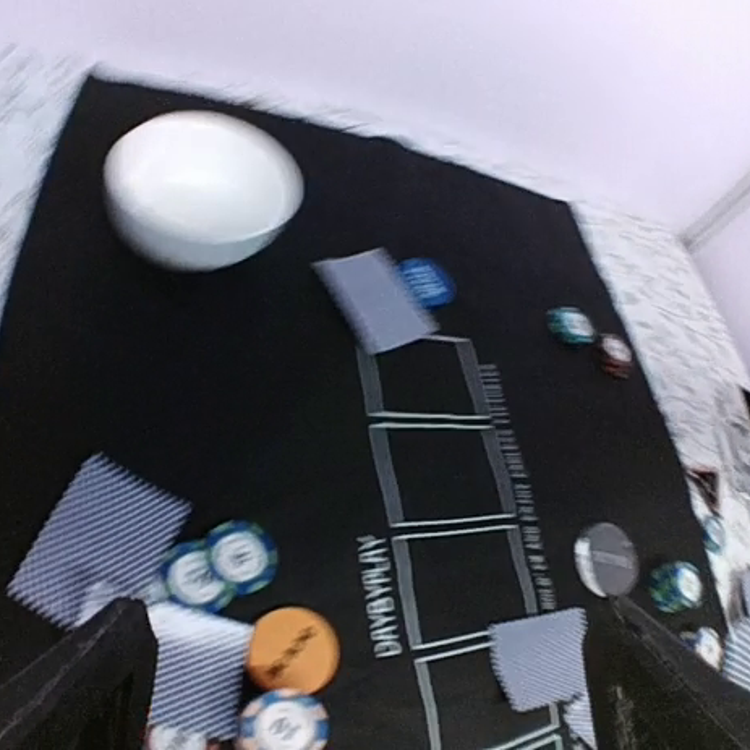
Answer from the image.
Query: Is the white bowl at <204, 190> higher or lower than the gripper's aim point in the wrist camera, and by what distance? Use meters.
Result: In the gripper's frame, the white bowl at <204, 190>'s up/down displacement from the approach line is 0.035 meters up.
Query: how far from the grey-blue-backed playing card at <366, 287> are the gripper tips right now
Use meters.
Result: The grey-blue-backed playing card at <366, 287> lies roughly 0.338 meters from the fingertips.
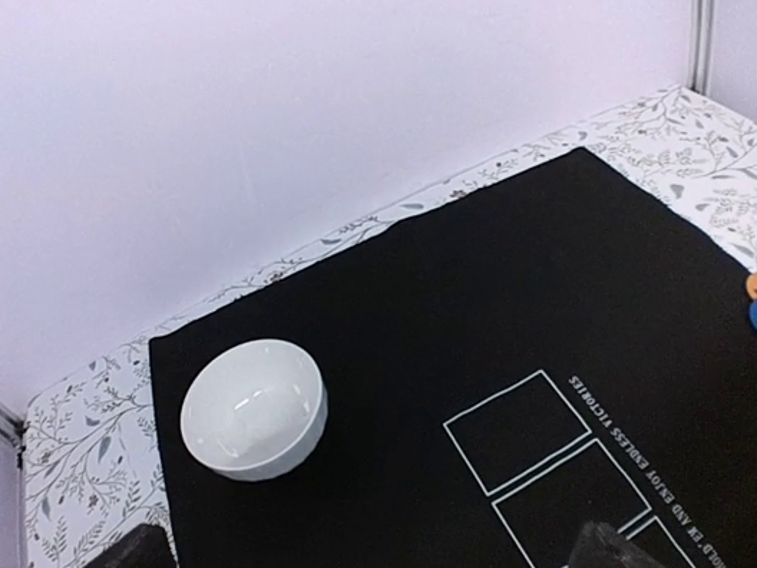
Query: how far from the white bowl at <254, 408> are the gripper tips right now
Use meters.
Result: The white bowl lies roughly 0.323 meters from the fingertips.
